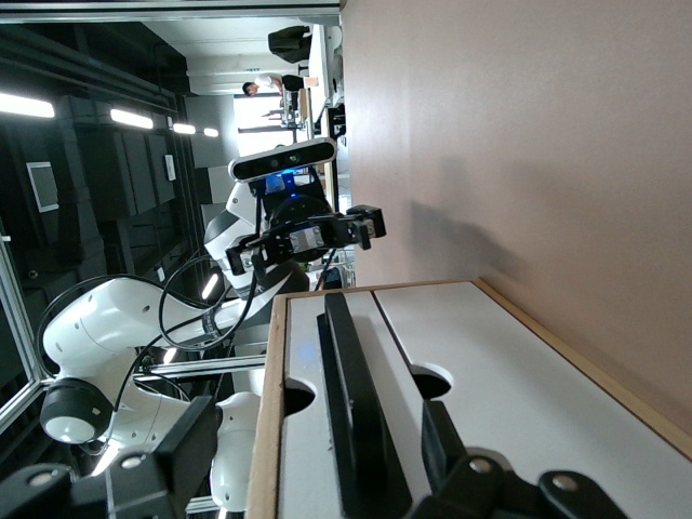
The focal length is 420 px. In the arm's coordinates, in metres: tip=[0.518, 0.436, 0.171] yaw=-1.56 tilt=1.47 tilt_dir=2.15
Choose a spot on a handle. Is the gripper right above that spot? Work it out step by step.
Handle: at (353, 434)
Going straight down, the gripper lands at: (356, 409)
Offset right in the picture ≈ 0.007 m
Offset up in the picture ≈ -0.006 m
Picture right, in the arm's axes = (cos(yaw), sin(yaw)) = (cos(-1.56), sin(-1.56)) = (0.011, -1.000)
Picture up, in the arm's axes = (-sin(yaw), cos(yaw)) = (1.000, 0.011)
Move = offset right × picture right + offset up × picture up = 0.007 × (0.011, -1.000) + (-0.006) × (1.000, 0.011) = (-0.006, -0.007) m
Target = tip + move = (0.518, 0.436) + (-0.006, -0.007) = (0.512, 0.429) m
Length of the move = √((-0.006)² + (-0.007)²) = 0.009 m
Lined up (within 0.02 m)? 0.009 < 0.02, so yes
